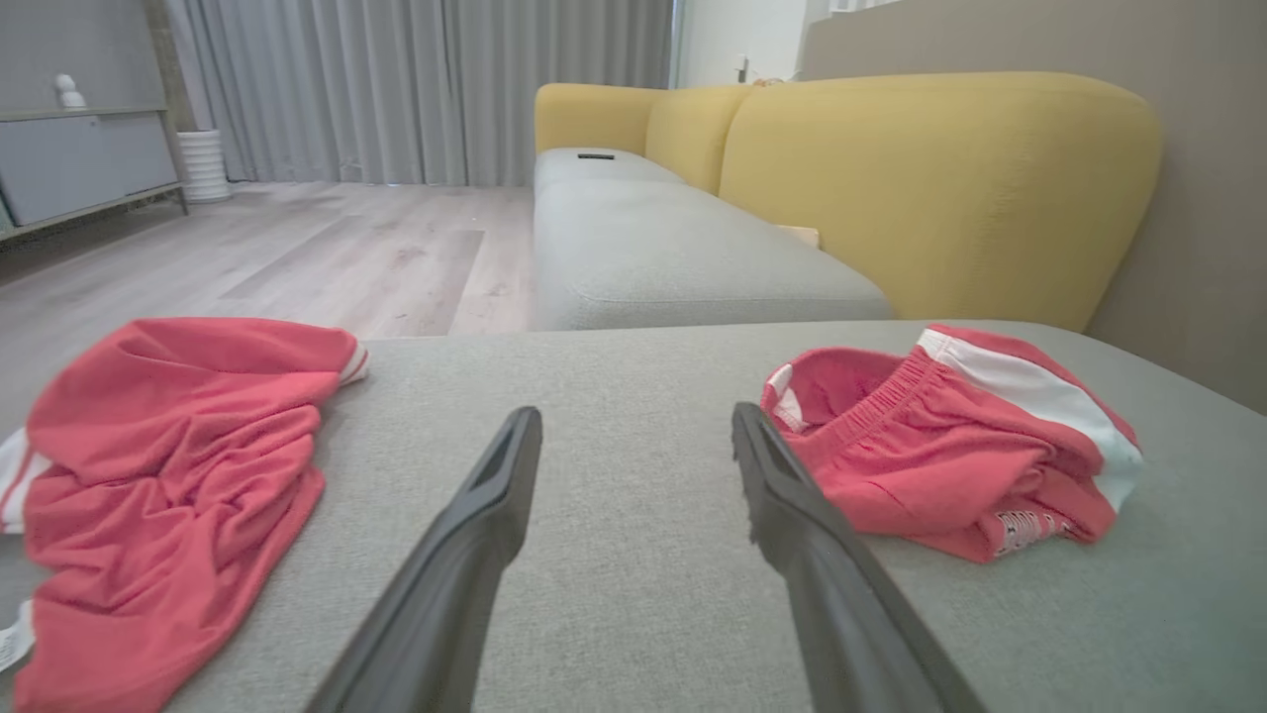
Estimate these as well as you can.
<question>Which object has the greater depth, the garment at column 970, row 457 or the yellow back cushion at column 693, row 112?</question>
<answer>the yellow back cushion</answer>
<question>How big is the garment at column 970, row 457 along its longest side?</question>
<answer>23.1cm</answer>
